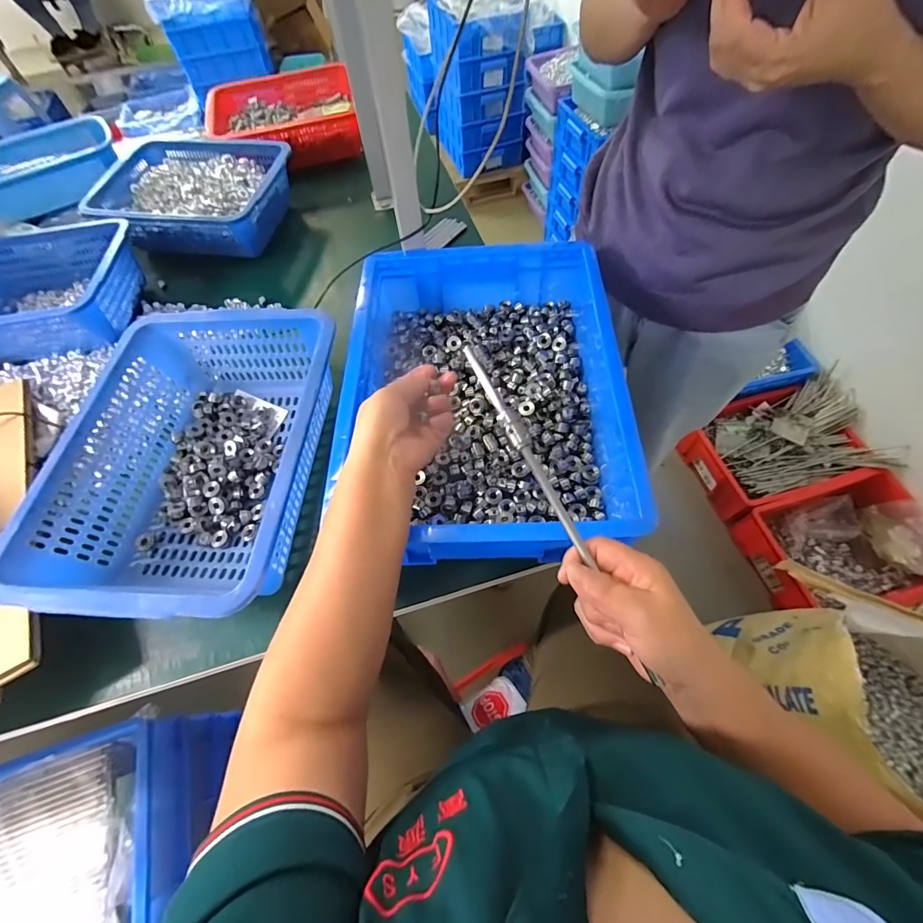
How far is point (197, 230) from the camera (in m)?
0.734
